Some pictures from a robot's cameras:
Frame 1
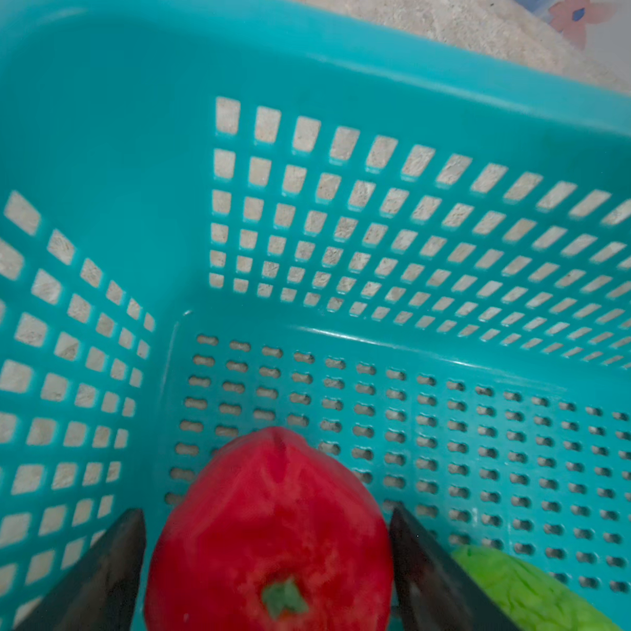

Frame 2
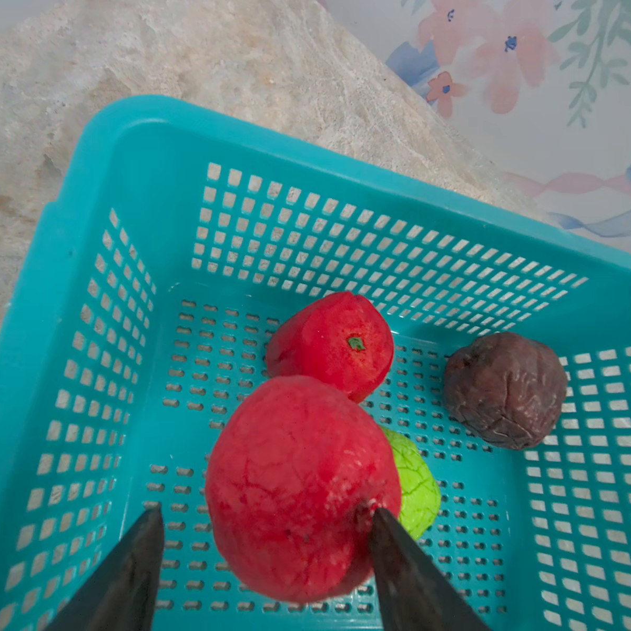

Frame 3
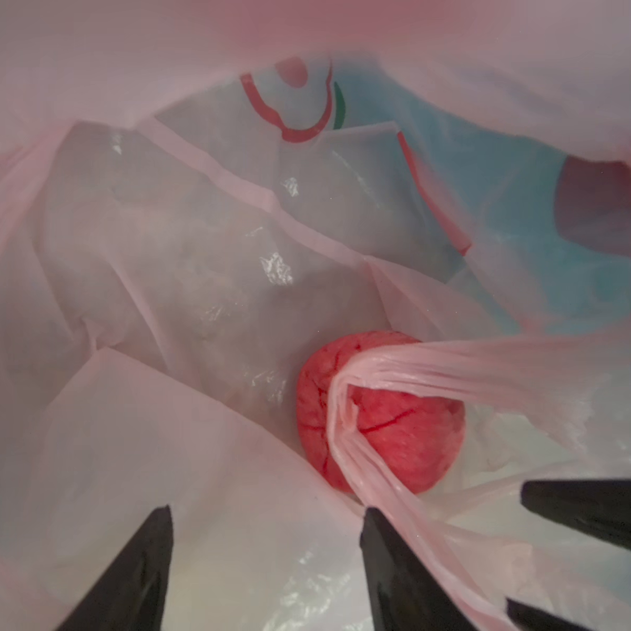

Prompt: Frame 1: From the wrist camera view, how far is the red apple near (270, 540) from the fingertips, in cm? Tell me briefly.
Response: 1.8 cm, roughly.

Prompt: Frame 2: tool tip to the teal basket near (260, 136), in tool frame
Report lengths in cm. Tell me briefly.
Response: 0.4 cm to the left, 8.6 cm up and 12.0 cm forward in the gripper frame.

